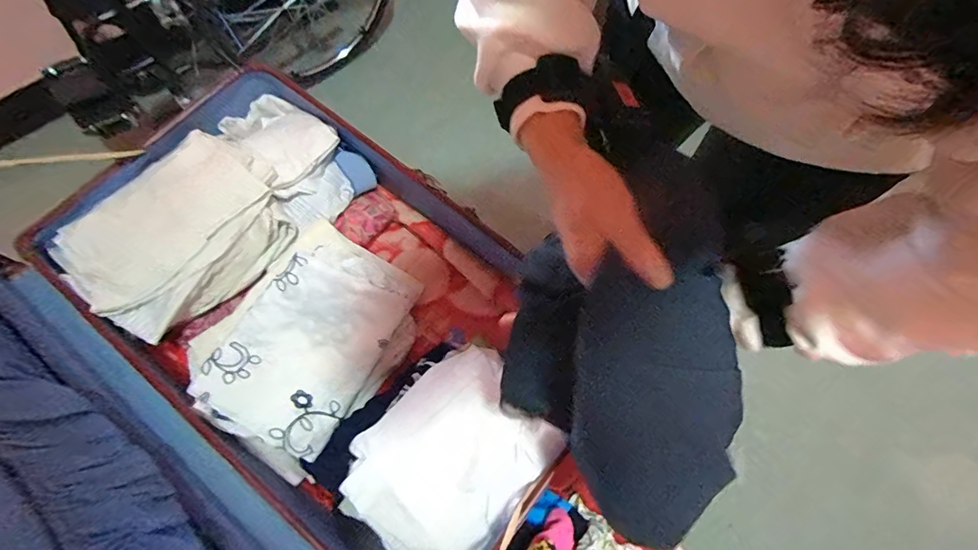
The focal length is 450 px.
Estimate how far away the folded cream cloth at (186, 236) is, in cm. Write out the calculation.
Endpoints: (90, 307), (264, 177)
Real span ~ 31.5 cm
Apparent span = sqrt((264 - 90)**2 + (307 - 177)**2) = 217 px
Distance = focal length * real span / apparent span = 450 * 31.5 / 217 = 65.3 cm
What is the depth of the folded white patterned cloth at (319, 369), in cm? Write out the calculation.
Endpoints: (375, 255), (228, 433)
Real span ~ 32.9 cm
Apparent span = sqrt((375 - 228)**2 + (433 - 255)**2) = 231 px
Distance = focal length * real span / apparent span = 450 * 32.9 / 231 = 64.1 cm
